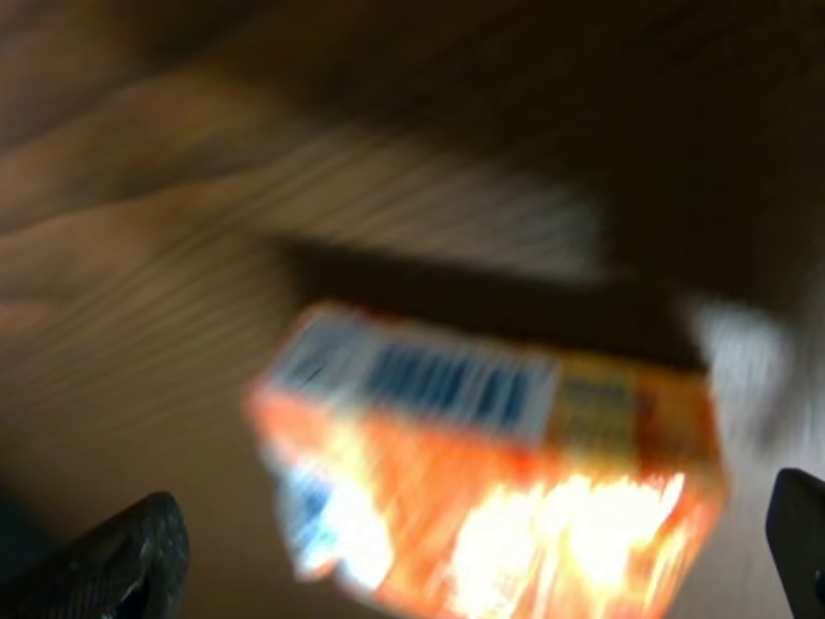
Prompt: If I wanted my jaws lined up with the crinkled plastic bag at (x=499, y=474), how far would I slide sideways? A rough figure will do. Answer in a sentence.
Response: The lateral offset of the crinkled plastic bag from the gripper fingertips is 5 millimetres to the right.

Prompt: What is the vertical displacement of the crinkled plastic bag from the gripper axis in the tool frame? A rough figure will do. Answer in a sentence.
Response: The up/down move of the end effector in its own frame that lines it up with the crinkled plastic bag is 14 millimetres up.

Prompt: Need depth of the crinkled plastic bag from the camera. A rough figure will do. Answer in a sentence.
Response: In this image, the depth of the crinkled plastic bag is roughly 87 millimetres.

